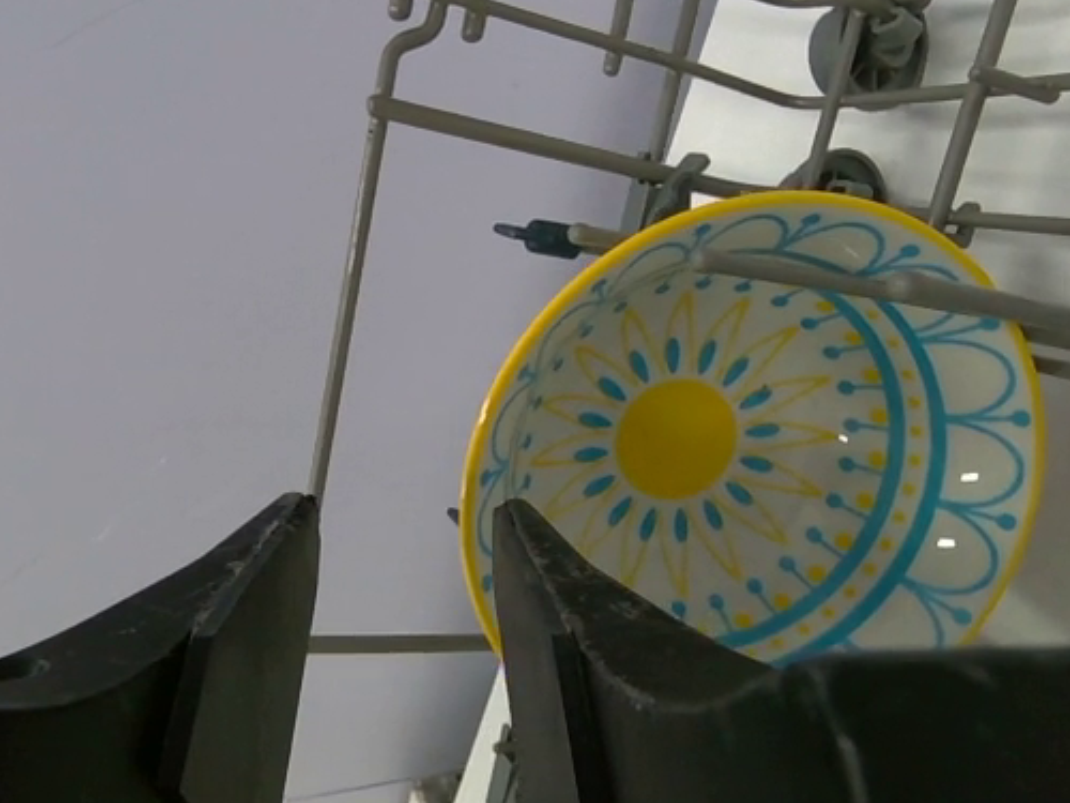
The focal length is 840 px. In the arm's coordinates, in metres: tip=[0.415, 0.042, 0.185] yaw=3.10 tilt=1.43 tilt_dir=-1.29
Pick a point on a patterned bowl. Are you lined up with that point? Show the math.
Patterned bowl: pixel (801, 467)
Where the gripper would land if lowered straight down: (886, 549)
Offset right in the picture ≈ -0.011 m
Offset up in the picture ≈ 0.022 m
Picture right, in the arm's axes = (cos(yaw), sin(yaw)) = (cos(3.10), sin(3.10)) = (-0.999, 0.042)
Picture up, in the arm's axes = (-sin(yaw), cos(yaw)) = (-0.042, -0.999)
Move = offset right × picture right + offset up × picture up = -0.011 × (-0.999, 0.042) + 0.022 × (-0.042, -0.999) = (0.010, -0.022) m
New position = tip + move = (0.415, 0.042) + (0.010, -0.022) = (0.425, 0.020) m
Length of the move = √(0.010² + (-0.022)²) = 0.024 m
Lined up (within 0.02 m)? 0.024 ≥ 0.02, so no
